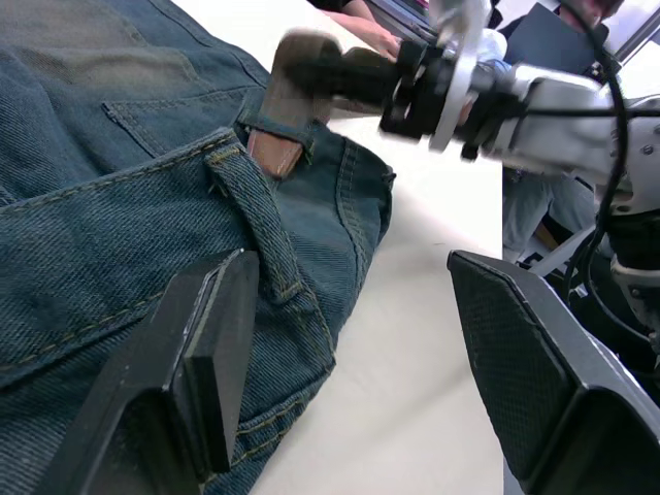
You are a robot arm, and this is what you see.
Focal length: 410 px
the spot at pixel (259, 407) depth estimate = 14 cm
depth to the spot at pixel (81, 365) = 9 cm
the spot at pixel (383, 300) range from camera = 23 cm
true distance the spot at pixel (215, 262) to the spot at pixel (44, 375) = 5 cm
the spot at pixel (31, 402) distance from lens = 9 cm
